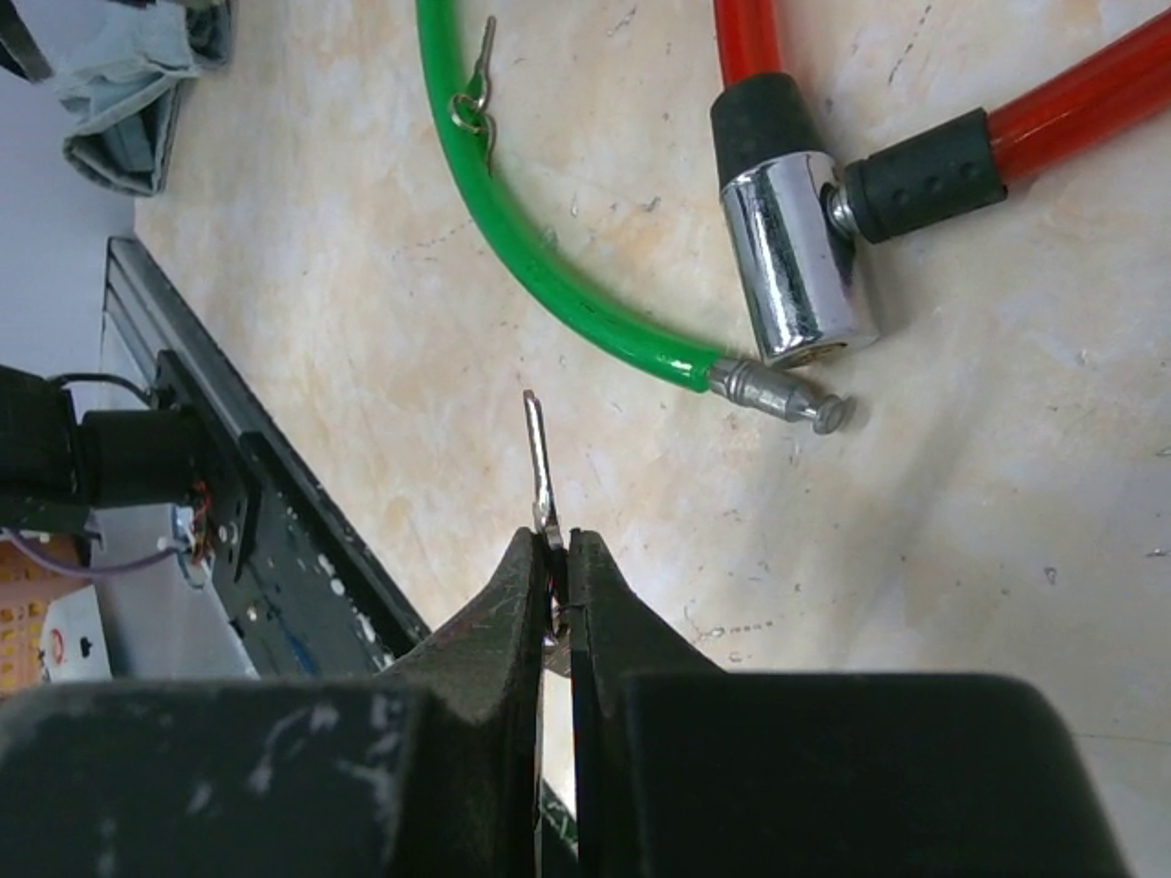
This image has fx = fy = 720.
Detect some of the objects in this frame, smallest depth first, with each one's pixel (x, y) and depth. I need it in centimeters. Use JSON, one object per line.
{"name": "red cable lock", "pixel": [1126, 83], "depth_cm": 11.4}
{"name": "green cable lock", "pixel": [558, 286], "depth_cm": 21.0}
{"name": "blue cloth", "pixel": [121, 88], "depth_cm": 47.2}

